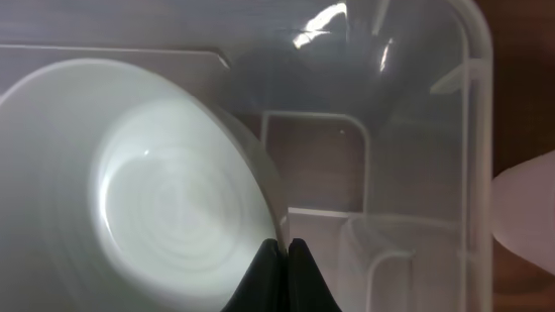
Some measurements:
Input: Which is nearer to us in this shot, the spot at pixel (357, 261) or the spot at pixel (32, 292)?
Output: spot at pixel (32, 292)
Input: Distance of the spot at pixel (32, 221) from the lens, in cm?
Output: 12.9
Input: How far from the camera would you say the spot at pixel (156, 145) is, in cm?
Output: 13.5
